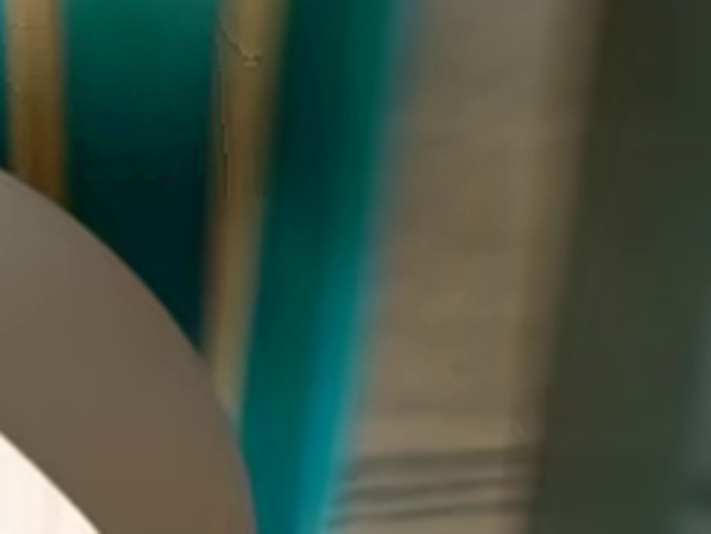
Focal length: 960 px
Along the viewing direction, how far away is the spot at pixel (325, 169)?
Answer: Around 15.5cm.
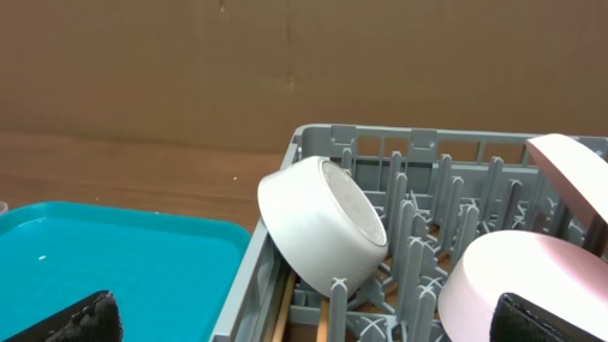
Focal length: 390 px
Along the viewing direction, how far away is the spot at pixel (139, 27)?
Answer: Around 60.8cm.
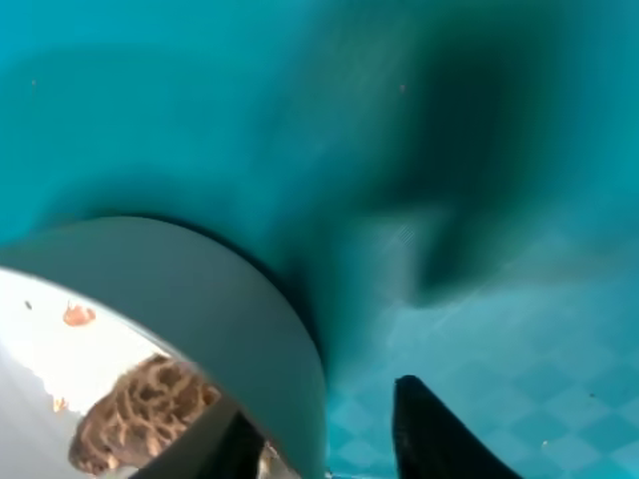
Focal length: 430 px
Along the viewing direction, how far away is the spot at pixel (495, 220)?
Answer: Around 9.6cm.
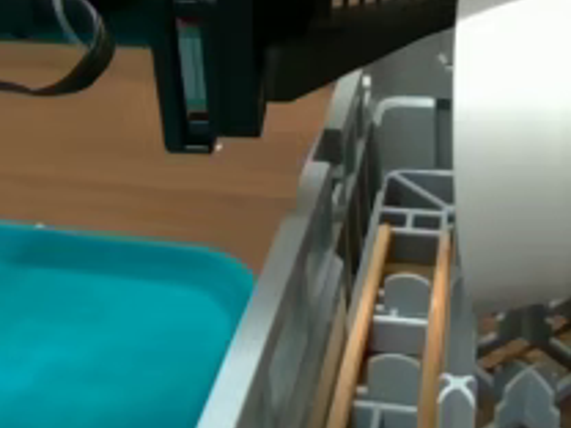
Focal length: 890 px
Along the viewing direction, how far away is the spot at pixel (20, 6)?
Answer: Around 22.9cm.
